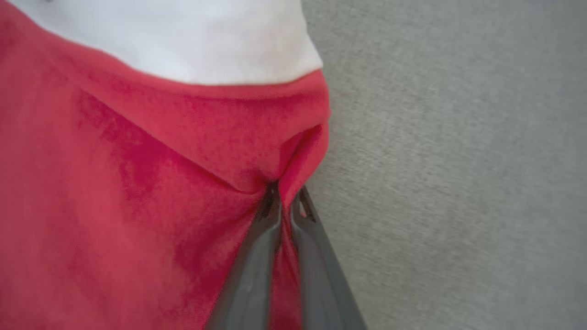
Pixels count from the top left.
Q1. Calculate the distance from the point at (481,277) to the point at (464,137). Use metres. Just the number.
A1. 0.07

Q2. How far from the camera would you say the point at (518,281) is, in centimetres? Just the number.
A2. 11

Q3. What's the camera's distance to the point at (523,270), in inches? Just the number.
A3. 4

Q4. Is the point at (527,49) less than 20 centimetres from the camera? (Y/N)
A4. Y

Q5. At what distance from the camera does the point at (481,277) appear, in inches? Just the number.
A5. 4

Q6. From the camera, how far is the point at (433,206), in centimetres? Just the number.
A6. 11

